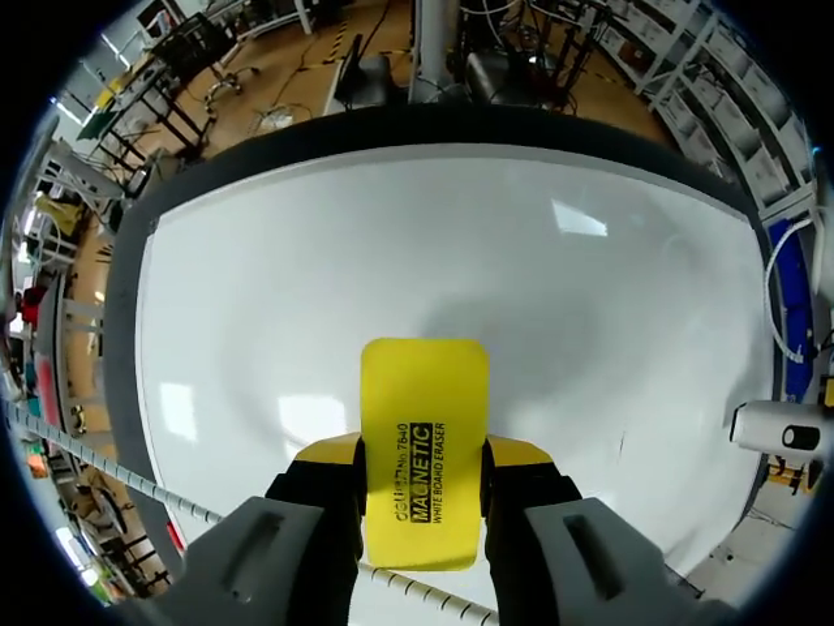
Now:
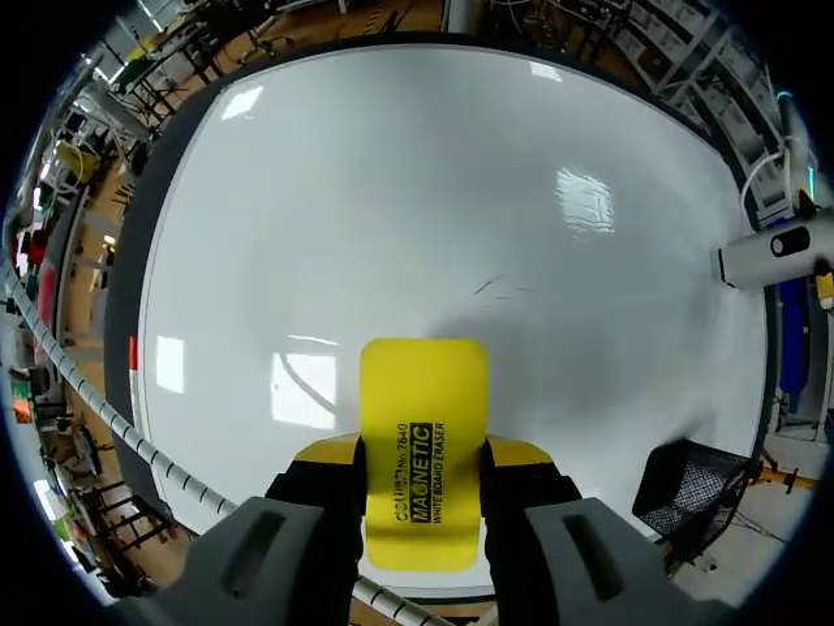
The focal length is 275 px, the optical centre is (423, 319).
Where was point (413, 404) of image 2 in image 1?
moved
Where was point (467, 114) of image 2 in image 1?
hidden
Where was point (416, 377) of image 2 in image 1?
moved
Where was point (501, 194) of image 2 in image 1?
hidden
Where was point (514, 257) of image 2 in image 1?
hidden
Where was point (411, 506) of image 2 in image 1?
moved
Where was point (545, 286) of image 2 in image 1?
hidden
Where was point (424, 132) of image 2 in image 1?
hidden
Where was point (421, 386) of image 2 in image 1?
moved
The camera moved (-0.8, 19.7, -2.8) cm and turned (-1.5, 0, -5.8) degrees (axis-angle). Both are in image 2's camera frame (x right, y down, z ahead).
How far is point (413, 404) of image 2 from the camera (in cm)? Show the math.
Match in image 1: it moved, so can't triangulate
Estimated depth ≈ 9.3 cm
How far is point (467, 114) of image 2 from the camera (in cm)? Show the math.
Match in image 1: hidden, so can't triangulate
Estimated depth ≈ 19.3 cm
